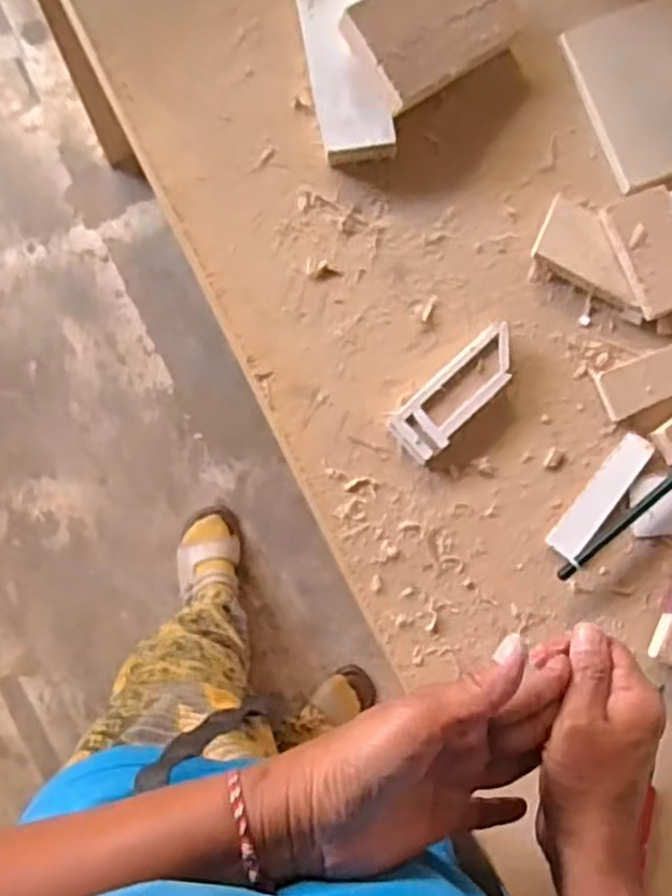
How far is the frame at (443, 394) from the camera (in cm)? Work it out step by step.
Edge pixels: (395, 442), (510, 339)
True span ≈ 8.7 cm
Span in pixels = √((510 - 395)² + (442 - 339)²) = 154 px
Focal length ≈ 790 px
Depth = focal length · true span / span in pixels = 790 · 8.7 / 154 = 44.6 cm
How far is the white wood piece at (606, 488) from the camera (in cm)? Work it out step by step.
Edge pixels: (645, 439), (557, 555)
True span ≈ 8.5 cm
Span in pixels = √((645 - 557)² + (555 - 439)²) = 146 px
Depth = focal length · true span / span in pixels = 790 · 8.5 / 146 = 46.0 cm
